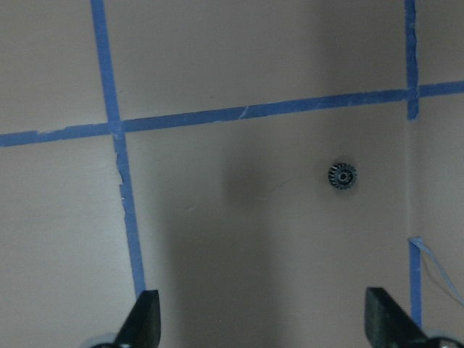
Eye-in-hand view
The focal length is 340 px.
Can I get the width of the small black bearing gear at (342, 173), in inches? about 0.9 inches
